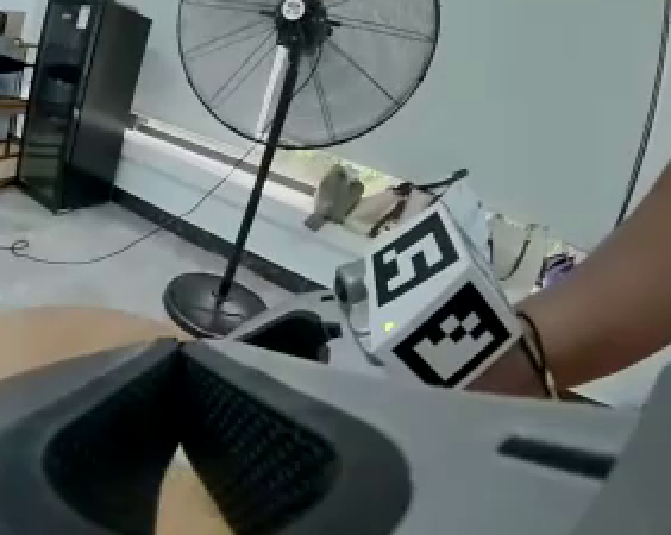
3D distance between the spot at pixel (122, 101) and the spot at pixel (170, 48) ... 0.5 metres
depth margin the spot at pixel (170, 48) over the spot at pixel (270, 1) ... 0.8 metres
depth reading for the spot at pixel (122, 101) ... 1.5 metres
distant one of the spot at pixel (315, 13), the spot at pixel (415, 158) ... the spot at pixel (415, 158)
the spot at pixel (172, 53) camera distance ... 1.7 metres
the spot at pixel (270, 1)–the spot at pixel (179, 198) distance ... 1.2 metres
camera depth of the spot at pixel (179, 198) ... 1.7 metres
